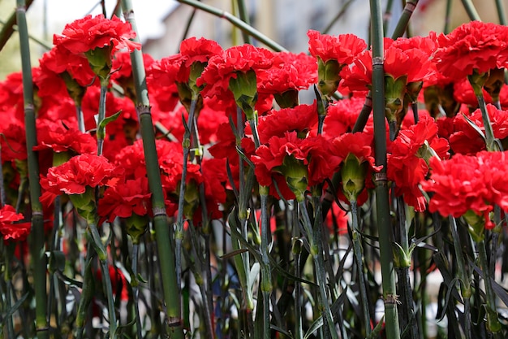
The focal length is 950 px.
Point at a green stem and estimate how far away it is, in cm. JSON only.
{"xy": [182, 189], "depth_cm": 75.8}
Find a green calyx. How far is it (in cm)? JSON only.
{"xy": [245, 92], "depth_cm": 72.0}
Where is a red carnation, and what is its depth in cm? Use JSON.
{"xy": [414, 159], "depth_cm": 67.2}
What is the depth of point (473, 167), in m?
0.610
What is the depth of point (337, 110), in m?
0.847
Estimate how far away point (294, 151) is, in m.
0.669
